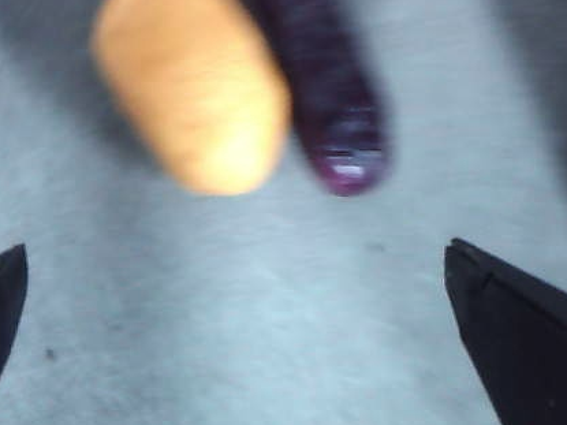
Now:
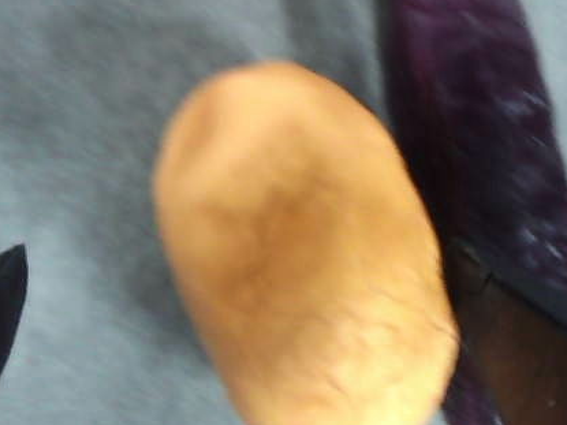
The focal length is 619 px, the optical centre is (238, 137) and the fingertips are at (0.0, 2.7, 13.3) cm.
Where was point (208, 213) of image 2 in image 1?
[121, 34]
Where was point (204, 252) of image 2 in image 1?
[124, 52]
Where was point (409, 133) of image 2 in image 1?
out of view
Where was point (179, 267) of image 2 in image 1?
[113, 70]
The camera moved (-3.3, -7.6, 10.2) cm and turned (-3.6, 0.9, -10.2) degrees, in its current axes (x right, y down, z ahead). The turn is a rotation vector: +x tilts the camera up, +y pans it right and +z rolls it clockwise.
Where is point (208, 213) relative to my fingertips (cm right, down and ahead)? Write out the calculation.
Same point in image 1: (121, 34)
Lens distortion: small
With the camera's turn undone = (121, 34) rotated by (3.6, -0.9, 10.2) degrees = (133, -27)
Shift in y = -27 − 213 = -240 px
Pixels from centre = -27 − 137 = -164 px
Depth = (focal length × move down − pixels from centre × move ahead) / shift = (619 × (-7.6) − (-164) × 10.2) / (-240) = (-4704.4 − (-1672.8)) / (-240) = -3031.6 / (-240) = 12.6 cm
Right of the camera = (x − centre x) × depth / focal length = (208 − 238) × 12.6 / 619 = -0.6 cm
Down from the camera = (y − centre y) × depth / focal length = (213 − 137) × 12.6 / 619 = 1.5 cm
From the fingertips = (right, down, depth) − fingertips = (-0.6, 1.5, 12.6) − (0.0, 2.7, 13.3) = (-0.6, -1.2, -0.7) cm
Would closing now pinch that exact spot? maybe
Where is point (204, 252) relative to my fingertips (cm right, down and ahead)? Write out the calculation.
Same point in image 1: (124, 52)
Lens distortion: small
With the camera's turn undone = (124, 52) rotated by (3.6, -0.9, 10.2) degrees = (133, -8)
Shift in y = -8 − 252 = -260 px
Pixels from centre = -8 − 137 = -145 px
Depth = (focal length × move down − pixels from centre × move ahead) / shift = (619 × (-7.6) − (-145) × 10.2) / (-260) = (-4704.4 − (-1479)) / (-260) = -3225.4 / (-260) = 12.4 cm
Right of the camera = (x − centre x) × depth / focal length = (204 − 238) × 12.4 / 619 = -0.7 cm
Down from the camera = (y − centre y) × depth / focal length = (252 − 137) × 12.4 / 619 = 2.3 cm
From the fingertips = (right, down, depth) − fingertips = (-0.7, 2.3, 12.4) − (0.0, 2.7, 13.3) = (-0.7, -0.4, -0.9) cm
Would closing now pinch that exact spot? yes
